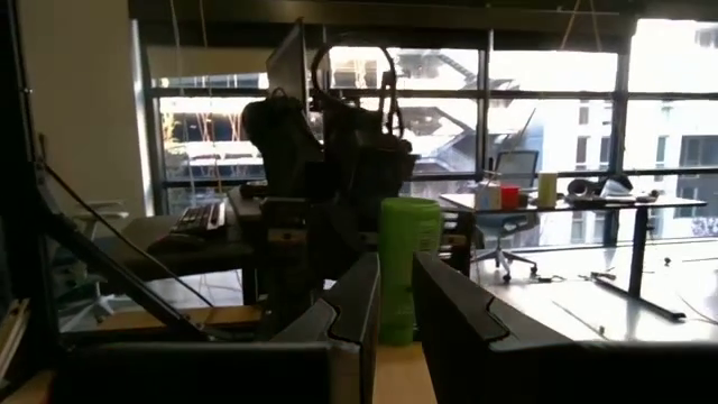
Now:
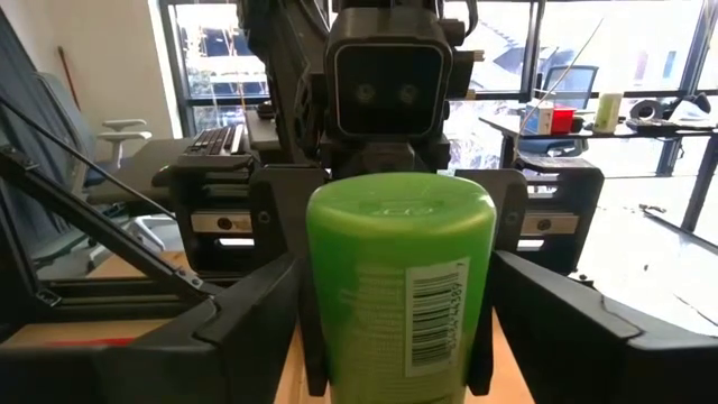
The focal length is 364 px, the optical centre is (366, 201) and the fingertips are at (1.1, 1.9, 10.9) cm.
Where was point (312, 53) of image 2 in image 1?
[308, 149]
